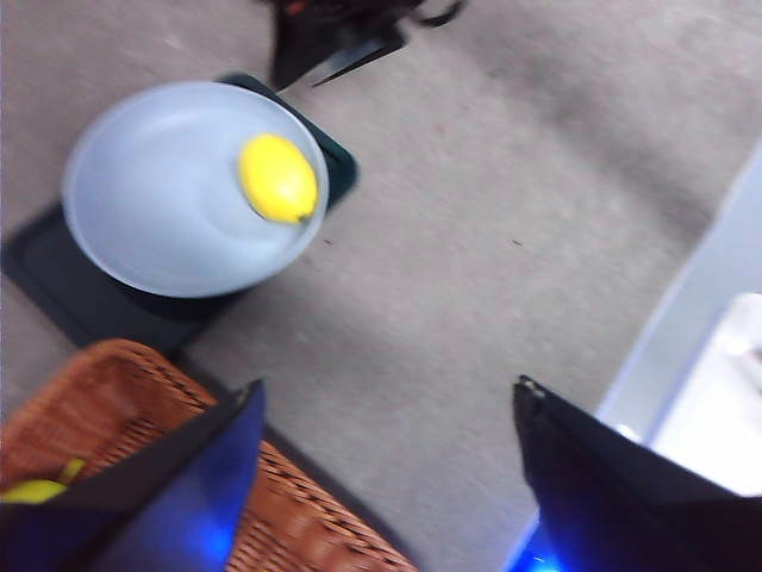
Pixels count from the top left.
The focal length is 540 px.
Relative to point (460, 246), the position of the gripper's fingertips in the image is lower.
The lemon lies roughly 12.7 inches from the fingertips.
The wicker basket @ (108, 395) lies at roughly 14.5 inches from the camera.
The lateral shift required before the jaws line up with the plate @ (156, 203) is 7.8 inches to the left.
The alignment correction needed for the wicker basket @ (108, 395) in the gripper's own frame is 7.5 inches to the left and 5.0 inches down.
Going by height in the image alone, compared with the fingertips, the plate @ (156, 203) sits higher.
